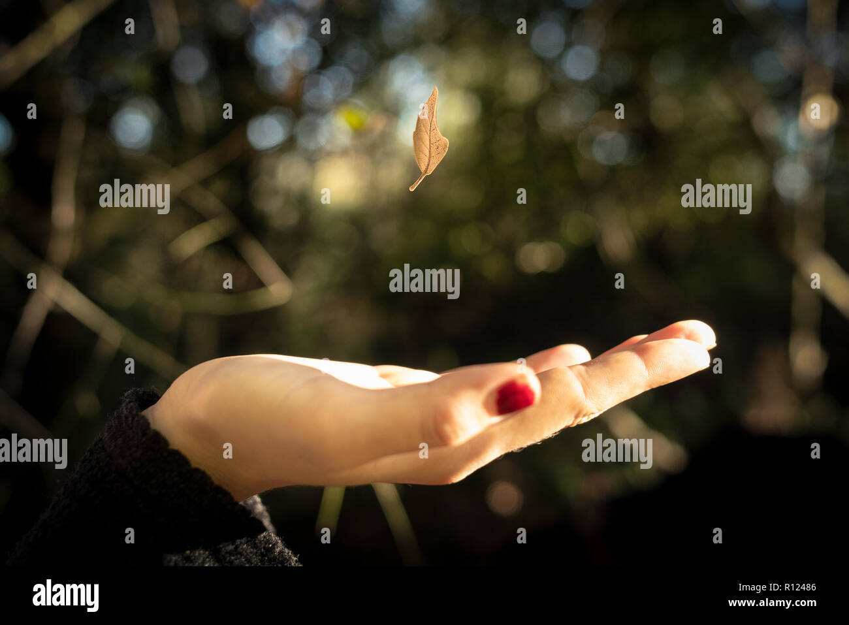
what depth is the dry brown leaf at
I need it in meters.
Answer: 0.242
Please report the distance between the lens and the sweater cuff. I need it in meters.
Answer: 0.229
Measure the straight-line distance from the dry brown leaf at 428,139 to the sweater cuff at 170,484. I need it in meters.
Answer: 0.134
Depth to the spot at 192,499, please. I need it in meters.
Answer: 0.230
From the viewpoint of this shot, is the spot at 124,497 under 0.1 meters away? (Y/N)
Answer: N.
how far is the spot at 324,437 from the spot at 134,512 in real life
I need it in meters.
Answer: 0.072
